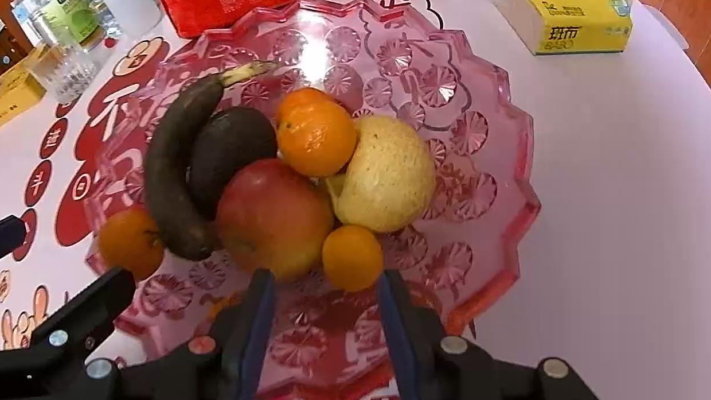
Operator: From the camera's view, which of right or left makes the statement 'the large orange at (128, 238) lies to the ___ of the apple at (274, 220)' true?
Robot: left
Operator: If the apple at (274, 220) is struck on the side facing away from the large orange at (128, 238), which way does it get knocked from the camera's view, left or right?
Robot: left
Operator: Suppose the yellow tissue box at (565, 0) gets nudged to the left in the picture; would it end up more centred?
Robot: yes
